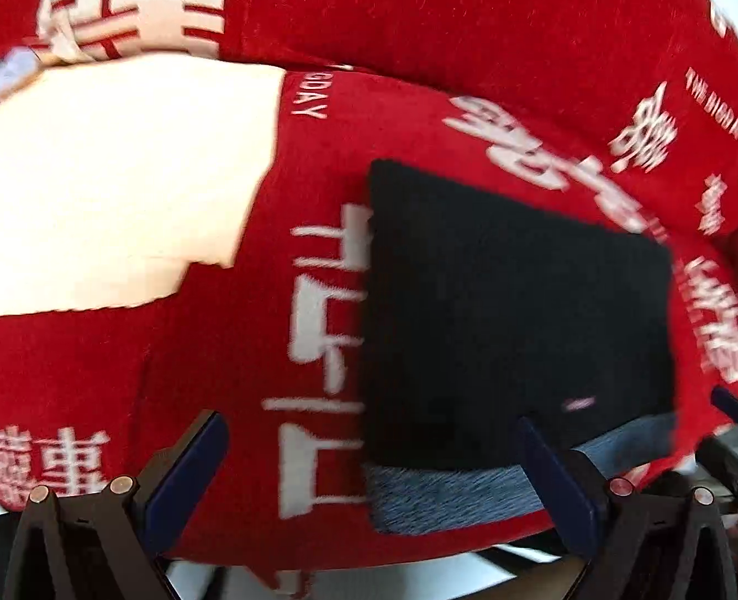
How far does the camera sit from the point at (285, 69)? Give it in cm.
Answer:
38.0 cm
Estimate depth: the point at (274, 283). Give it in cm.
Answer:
21.6 cm
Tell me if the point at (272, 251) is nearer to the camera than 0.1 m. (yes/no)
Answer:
no
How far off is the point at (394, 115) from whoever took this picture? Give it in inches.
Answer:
14.2 in
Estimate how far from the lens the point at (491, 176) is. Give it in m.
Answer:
0.352 m
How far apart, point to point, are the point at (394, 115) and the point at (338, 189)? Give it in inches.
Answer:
6.6 in
